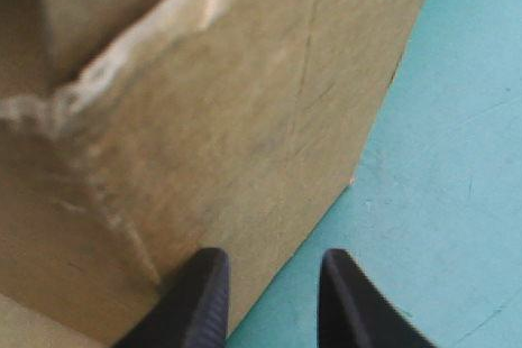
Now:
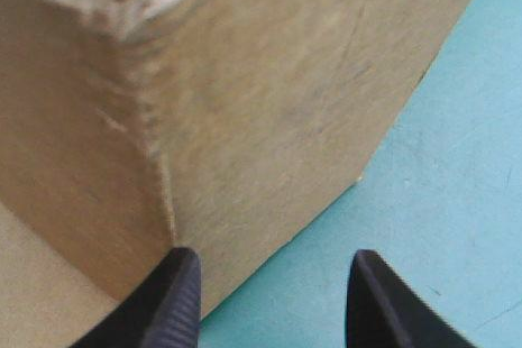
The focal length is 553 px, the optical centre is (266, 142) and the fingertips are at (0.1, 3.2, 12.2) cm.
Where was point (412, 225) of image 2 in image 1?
[377, 246]
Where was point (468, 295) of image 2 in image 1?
[439, 314]
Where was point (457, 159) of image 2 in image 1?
[417, 175]
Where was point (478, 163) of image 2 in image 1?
[439, 176]
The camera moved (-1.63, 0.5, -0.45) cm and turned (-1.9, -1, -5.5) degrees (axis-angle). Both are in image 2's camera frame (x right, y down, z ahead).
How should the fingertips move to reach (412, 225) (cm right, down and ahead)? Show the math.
Same point in image 1: (377, 246)
Lens distortion: small
Without the rotation = (377, 246) rotated by (1.9, 1, 5.5) degrees = (377, 238)
Disparity in x = 377 − 412 = -35 px
Pixels from centre = 377 − 266 = 111 px
Depth = (focal length × move right − pixels from centre × move ahead) ÷ disparity = (553 × (-1.63) − 111 × (-0.45)) ÷ (-35) = (-901.39 − (-49.95)) ÷ (-35) = -851.44 ÷ (-35) = 24.3 cm
Right of the camera = (x − centre x) × depth ÷ focal length = (412 − 266) × 24.3 ÷ 553 = 6.4 cm
Down from the camera = (y − centre y) × depth ÷ focal length = (225 − 142) × 24.3 ÷ 553 = 3.6 cm
Offset = (right, down, depth) − fingertips = (6.4, 3.6, 24.3) − (0.1, 3.2, 12.2) = (6.3, 0.4, 12.1) cm
Is that point where the fingertips would close? no
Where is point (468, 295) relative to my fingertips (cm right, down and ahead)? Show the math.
Same point in image 1: (439, 314)
Lens distortion: small
Without the rotation = (439, 314) rotated by (1.9, 1, 5.5) degrees = (431, 311)
Disparity in x = 431 − 468 = -37 px
Pixels from centre = 431 − 266 = 165 px
Depth = (focal length × move right − pixels from centre × move ahead) ÷ disparity = (553 × (-1.63) − 165 × (-0.45)) ÷ (-37) = (-901.39 − (-74.25)) ÷ (-37) = -827.14 ÷ (-37) = 22.4 cm
Right of the camera = (x − centre x) × depth ÷ focal length = (468 − 266) × 22.4 ÷ 553 = 8.2 cm
Down from the camera = (y − centre y) × depth ÷ focal length = (295 − 142) × 22.4 ÷ 553 = 6.2 cm
Offset = (right, down, depth) − fingertips = (8.2, 6.2, 22.4) − (0.1, 3.2, 12.2) = (8.1, 3.0, 10.2) cm
Is that point where the fingertips would close? no
